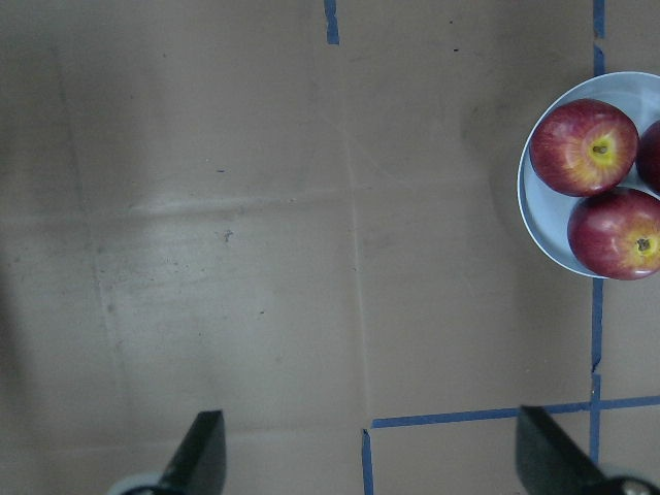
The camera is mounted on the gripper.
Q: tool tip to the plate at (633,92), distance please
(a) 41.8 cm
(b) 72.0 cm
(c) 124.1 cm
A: a
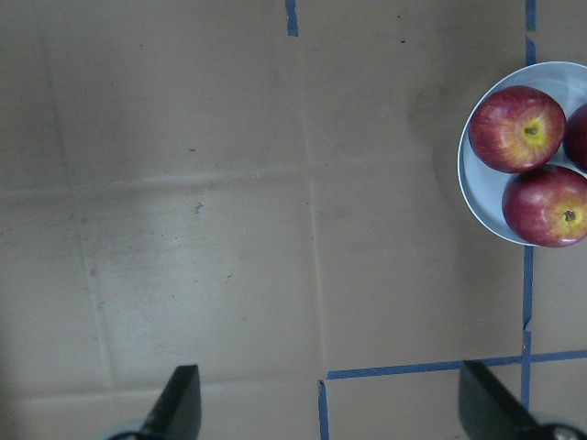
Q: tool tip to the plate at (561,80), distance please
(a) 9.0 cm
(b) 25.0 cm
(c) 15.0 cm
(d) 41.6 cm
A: d
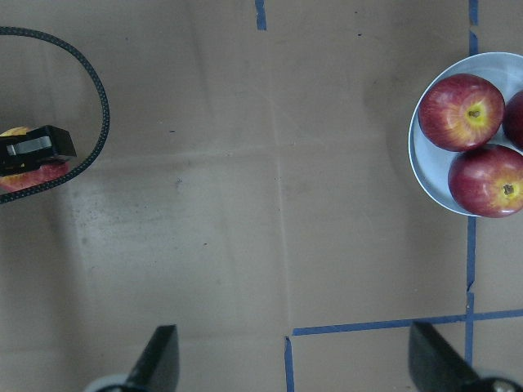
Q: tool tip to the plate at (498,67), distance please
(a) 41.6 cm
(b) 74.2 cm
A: a
